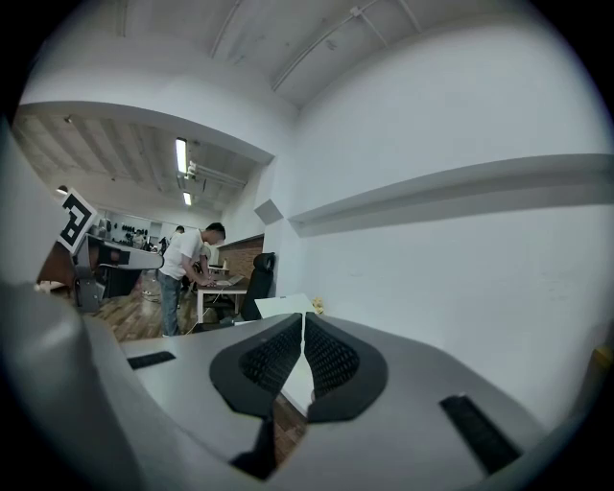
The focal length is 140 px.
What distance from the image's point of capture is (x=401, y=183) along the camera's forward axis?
1.870 feet

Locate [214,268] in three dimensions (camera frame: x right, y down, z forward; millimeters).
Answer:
(-2628, 707, 3607)

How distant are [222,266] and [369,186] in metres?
4.16

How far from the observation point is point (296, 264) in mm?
1289

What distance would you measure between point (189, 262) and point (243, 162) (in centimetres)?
252.0

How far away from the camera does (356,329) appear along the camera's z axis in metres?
0.08

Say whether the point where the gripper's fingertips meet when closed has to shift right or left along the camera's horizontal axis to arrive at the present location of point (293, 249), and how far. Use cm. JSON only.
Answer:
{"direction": "left", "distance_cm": 13.2}

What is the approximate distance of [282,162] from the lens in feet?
4.20

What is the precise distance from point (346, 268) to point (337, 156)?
2.485ft

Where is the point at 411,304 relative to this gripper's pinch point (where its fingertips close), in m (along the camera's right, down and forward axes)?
(0.499, 0.240, 0.478)

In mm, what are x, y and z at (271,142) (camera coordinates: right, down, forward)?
(-375, -1035, 1284)

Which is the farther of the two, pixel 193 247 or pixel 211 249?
pixel 211 249

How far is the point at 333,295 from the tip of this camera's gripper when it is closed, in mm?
911

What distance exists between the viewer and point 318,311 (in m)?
0.86

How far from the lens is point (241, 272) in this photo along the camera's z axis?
271.0 centimetres

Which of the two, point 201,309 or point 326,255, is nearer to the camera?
point 326,255

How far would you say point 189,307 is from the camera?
2196 mm

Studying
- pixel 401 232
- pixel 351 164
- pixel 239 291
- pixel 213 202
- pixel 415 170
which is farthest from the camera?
pixel 213 202

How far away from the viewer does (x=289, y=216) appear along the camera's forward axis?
1235 mm

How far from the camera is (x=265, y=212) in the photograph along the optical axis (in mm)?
1369

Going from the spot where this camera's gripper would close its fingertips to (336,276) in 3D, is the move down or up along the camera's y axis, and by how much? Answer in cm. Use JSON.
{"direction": "down", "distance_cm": 17.1}

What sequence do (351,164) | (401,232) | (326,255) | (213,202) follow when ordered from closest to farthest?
(401,232)
(351,164)
(326,255)
(213,202)

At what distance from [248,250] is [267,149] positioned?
1793mm

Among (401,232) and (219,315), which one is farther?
(219,315)

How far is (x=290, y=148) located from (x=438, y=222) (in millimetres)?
1459

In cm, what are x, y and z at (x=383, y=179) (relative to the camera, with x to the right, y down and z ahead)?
(36.1, -31.0, 62.5)

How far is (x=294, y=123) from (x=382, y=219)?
1663 millimetres
